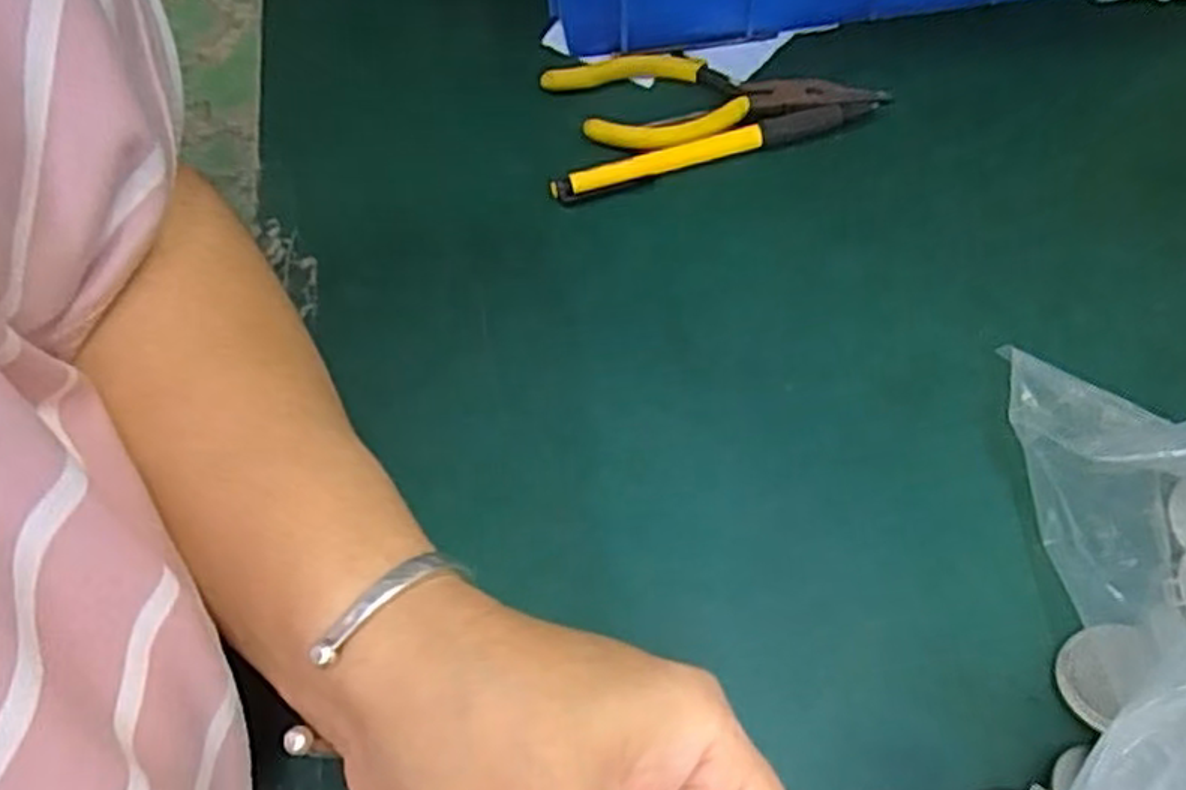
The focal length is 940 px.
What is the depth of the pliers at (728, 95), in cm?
40.0
